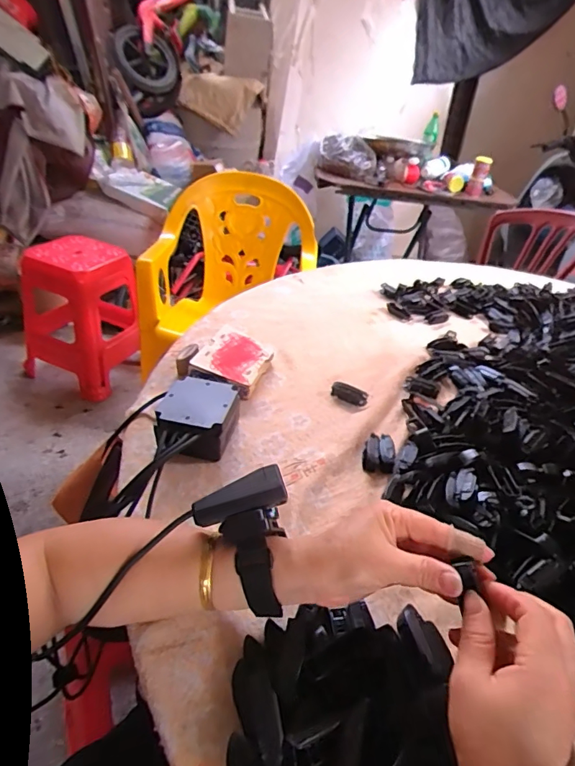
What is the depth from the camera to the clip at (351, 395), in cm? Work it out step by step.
Edge pixels: (331, 387), (367, 402)
Physical size parallel to the image plane ~ 5.2 cm
Size in pixels = sqrt((367 - 331)**2 + (402 - 387)**2) = 39 px
Focal length ~ 460 px
Depth = focal length * physical size / size in pixels = 460 * 5.2 / 39 = 61.3 cm
